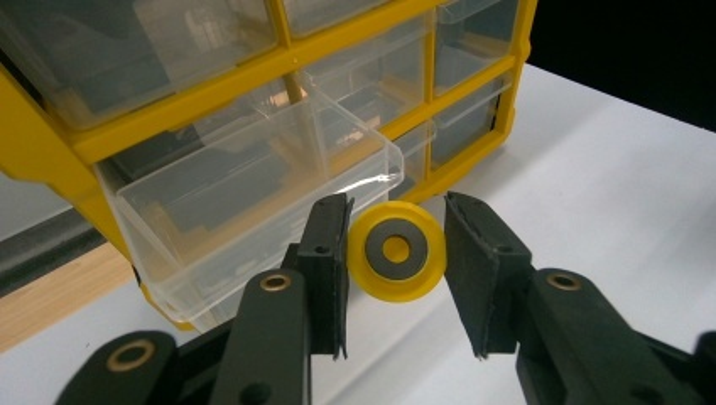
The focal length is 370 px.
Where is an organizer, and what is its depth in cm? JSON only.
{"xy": [216, 110], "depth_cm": 20.6}
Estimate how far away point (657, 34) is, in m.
0.572
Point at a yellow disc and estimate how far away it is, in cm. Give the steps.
Position in the image: (390, 291)
Opposite edges: (396, 201), (396, 301)
Size in the image = 301 - 201 = 100 px
Real size ≈ 2.6 cm
Depth = focal length * real size / size in the image = 370 * 2.6 / 100 = 9.6 cm
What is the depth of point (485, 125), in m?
0.428
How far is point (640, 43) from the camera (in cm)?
59.4
